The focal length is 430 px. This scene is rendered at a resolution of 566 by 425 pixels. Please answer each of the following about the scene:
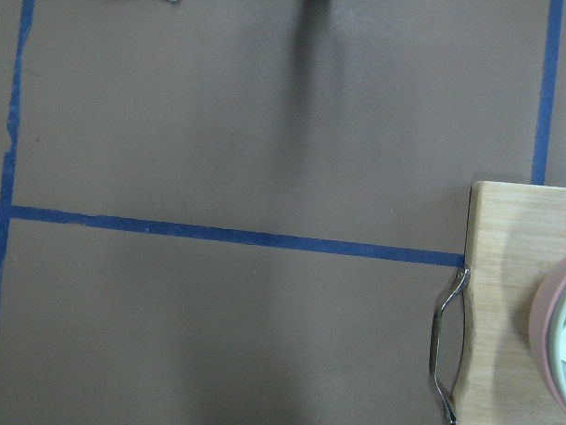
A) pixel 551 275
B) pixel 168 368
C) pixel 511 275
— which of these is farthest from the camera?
pixel 168 368

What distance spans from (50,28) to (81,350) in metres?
0.249

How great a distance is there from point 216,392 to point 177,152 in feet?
0.608

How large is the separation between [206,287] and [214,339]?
0.131 ft

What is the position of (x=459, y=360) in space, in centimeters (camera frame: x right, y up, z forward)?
(13.1, -11.0, 32.0)

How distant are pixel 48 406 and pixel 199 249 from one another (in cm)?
16.9

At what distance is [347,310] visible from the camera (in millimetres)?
324

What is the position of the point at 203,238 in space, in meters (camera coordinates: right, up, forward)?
(-0.061, -0.020, 0.327)

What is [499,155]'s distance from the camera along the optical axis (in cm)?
31.9

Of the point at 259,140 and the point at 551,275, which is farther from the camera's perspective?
the point at 259,140

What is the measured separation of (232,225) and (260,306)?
65 mm

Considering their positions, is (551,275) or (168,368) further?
(168,368)

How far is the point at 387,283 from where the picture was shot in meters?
0.323

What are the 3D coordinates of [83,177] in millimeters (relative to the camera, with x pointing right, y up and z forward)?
(-153, 27, 330)

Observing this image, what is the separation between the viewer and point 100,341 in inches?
13.02

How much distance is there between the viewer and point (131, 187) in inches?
12.95

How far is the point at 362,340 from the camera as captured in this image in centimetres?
32.4

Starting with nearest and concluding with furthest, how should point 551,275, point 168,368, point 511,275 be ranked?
point 551,275, point 511,275, point 168,368

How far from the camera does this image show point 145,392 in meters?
0.330

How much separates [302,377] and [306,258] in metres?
0.090

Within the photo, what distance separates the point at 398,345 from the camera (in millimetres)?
323

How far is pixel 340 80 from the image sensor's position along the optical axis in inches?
12.71

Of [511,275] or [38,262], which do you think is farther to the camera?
[38,262]
